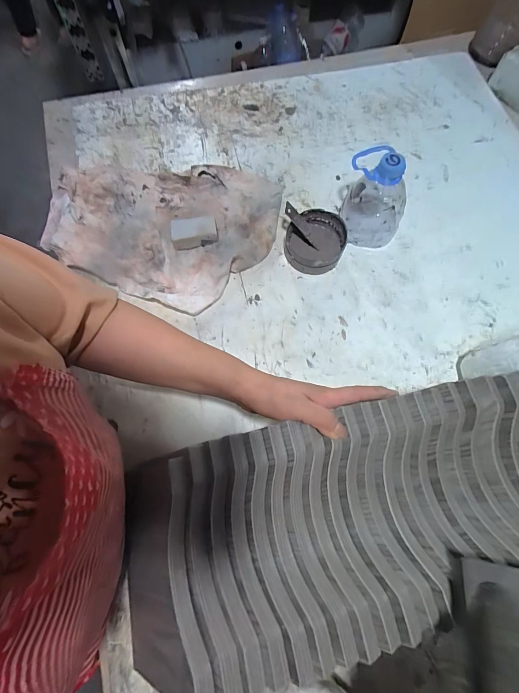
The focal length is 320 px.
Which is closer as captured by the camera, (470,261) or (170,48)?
(470,261)

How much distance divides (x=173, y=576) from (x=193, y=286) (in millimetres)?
363

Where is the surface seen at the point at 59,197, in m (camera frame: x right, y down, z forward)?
(-0.346, -0.257, 0.552)

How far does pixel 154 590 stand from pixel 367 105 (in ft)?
2.811

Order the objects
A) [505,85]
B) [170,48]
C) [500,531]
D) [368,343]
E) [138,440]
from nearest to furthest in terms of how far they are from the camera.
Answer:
[500,531] < [138,440] < [368,343] < [505,85] < [170,48]

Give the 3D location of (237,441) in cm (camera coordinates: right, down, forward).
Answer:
(-2.1, 9.1, 30.6)

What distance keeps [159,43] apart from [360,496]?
6.335ft

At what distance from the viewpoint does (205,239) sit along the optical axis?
1.653 ft

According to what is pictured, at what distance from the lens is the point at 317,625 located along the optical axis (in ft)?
0.859

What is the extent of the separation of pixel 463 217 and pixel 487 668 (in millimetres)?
587

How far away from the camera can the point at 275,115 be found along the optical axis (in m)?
0.638

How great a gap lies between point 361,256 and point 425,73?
0.486m

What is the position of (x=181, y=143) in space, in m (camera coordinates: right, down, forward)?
(-0.147, -0.384, 0.603)

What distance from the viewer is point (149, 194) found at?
1.777 feet

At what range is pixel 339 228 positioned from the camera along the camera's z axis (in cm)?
50.7

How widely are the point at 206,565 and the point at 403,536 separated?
18.3 cm

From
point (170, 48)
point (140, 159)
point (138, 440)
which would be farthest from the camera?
point (170, 48)

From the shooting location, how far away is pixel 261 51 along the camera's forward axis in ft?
4.851

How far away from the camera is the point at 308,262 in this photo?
47.7 cm

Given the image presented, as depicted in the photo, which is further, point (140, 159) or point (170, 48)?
point (170, 48)

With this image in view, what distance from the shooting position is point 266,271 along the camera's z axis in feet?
1.678

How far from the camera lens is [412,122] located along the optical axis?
2.107ft

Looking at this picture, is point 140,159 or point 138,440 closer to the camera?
point 138,440
